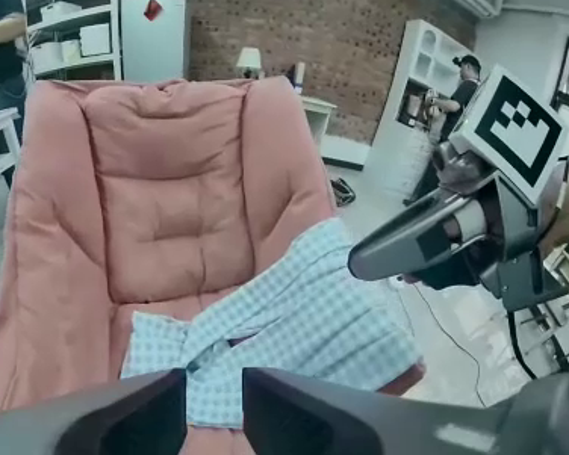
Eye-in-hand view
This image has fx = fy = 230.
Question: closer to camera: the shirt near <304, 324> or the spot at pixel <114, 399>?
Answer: spot at pixel <114, 399>

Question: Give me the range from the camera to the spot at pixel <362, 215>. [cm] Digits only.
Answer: 208.2

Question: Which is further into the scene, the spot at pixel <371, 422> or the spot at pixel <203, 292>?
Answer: spot at pixel <203, 292>

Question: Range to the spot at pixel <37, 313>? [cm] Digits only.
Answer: 17.2

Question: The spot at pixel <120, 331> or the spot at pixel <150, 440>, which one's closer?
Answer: spot at pixel <150, 440>

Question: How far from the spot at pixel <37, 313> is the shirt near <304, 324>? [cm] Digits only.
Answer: 41.9

